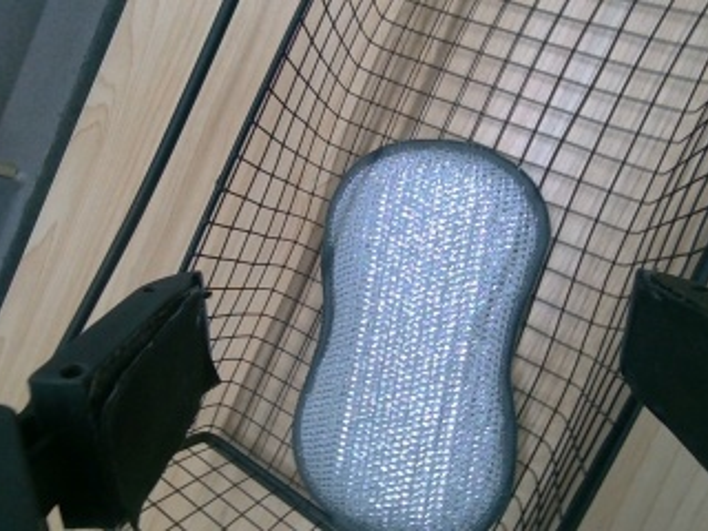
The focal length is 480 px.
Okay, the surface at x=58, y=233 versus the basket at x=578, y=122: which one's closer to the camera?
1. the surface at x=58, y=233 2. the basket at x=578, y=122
2
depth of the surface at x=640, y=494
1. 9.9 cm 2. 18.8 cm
2
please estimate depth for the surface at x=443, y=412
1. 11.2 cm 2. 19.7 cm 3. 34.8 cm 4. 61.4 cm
2
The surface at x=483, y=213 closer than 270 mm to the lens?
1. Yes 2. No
1
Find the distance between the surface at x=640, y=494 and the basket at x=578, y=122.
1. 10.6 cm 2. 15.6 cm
2
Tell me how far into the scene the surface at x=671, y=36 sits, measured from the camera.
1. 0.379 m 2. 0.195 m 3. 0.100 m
2
